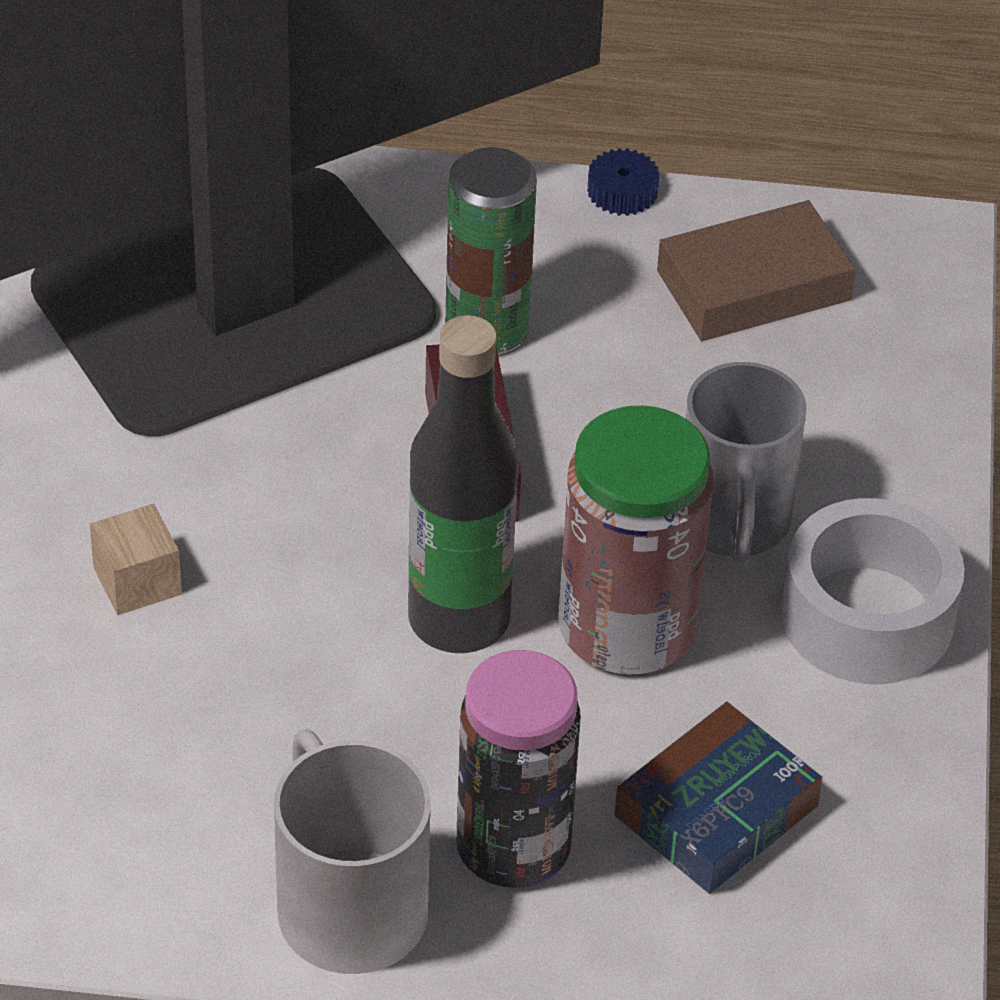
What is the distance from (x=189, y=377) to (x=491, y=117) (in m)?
1.368

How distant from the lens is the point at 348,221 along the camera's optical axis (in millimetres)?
2215

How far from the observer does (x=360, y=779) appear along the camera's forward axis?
1.842 meters

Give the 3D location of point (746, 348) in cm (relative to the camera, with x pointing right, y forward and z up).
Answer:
(15.5, 216.3, 9.5)

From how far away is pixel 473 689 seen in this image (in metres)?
1.796

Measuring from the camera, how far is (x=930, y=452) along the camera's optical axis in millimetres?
2107

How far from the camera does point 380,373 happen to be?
2.139 m

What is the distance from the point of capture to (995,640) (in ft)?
9.847

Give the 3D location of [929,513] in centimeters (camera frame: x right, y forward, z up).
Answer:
(25.9, 207.4, -0.8)

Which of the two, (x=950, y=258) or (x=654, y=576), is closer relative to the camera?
(x=654, y=576)

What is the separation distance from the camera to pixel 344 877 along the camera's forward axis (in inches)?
69.86

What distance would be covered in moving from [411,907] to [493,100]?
58.4 centimetres

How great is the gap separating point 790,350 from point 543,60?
0.787 ft

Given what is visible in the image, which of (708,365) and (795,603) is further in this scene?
(708,365)

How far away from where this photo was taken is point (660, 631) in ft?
6.405

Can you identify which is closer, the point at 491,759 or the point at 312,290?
the point at 491,759

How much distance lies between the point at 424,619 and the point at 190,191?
311 millimetres
